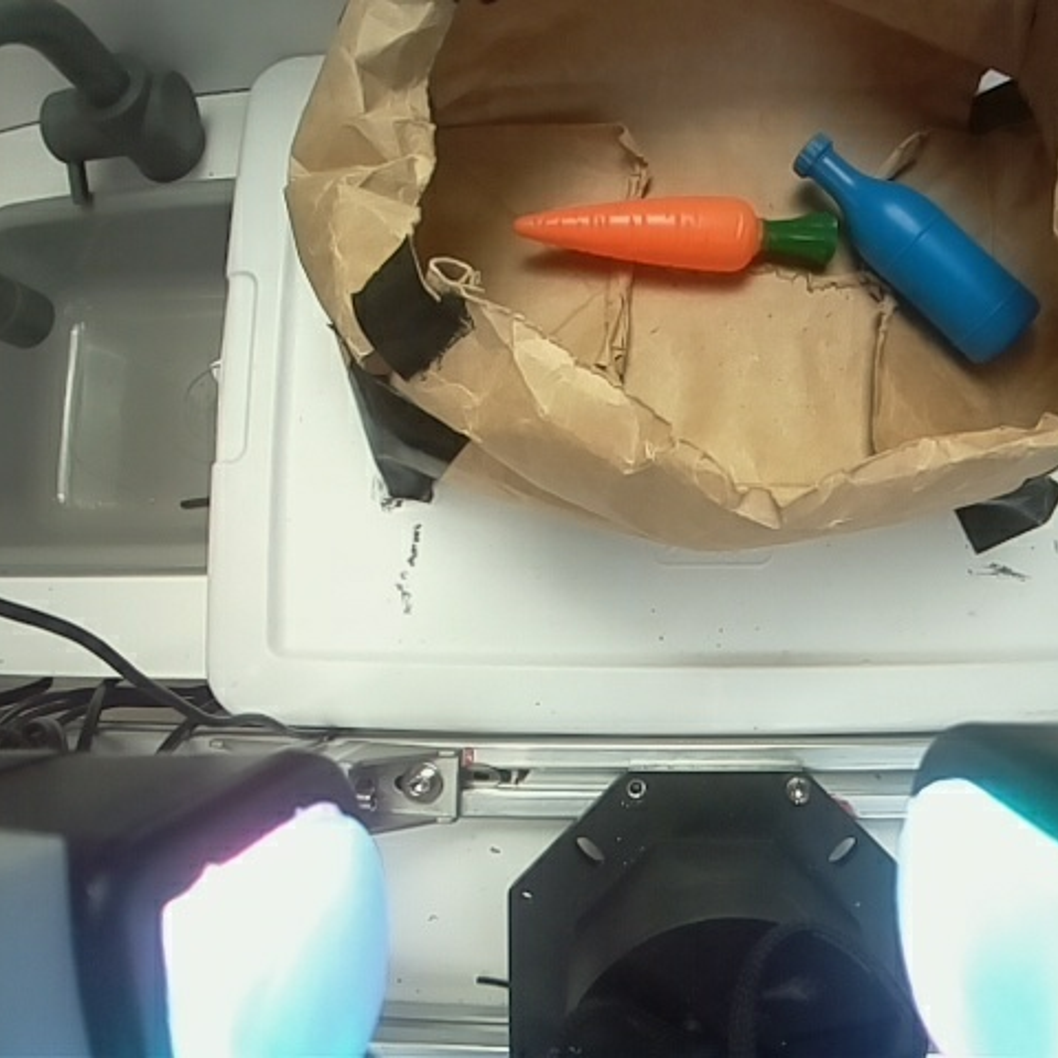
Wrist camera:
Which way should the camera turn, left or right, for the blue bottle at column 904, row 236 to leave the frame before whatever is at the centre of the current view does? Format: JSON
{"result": "left"}
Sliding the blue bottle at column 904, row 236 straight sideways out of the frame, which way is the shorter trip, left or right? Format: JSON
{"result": "right"}
